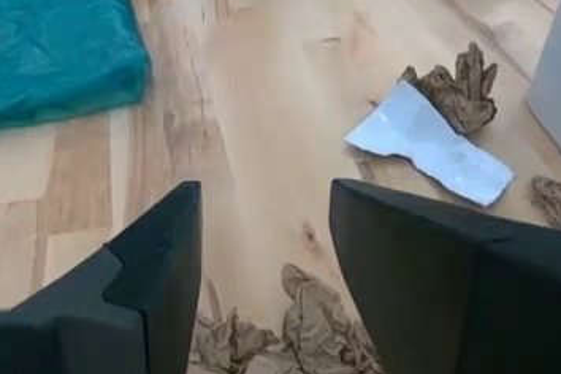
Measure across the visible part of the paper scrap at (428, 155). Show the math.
Actual size ≈ 10.2 cm
Endpoints: (375, 110), (487, 205)
Size in pixels = sqrt((487 - 375)^2 + (205 - 110)^2) = 147 px
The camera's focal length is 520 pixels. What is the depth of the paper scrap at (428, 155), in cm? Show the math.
Depth = focal length * actual size / size in pixels = 520 * 10.2 / 147 = 36.1 cm
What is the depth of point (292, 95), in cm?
43.5
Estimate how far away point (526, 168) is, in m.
0.363
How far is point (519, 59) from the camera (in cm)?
45.4
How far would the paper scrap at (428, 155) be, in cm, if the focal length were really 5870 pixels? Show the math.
Depth = focal length * actual size / size in pixels = 5870 * 10.2 / 147 = 407.3 cm
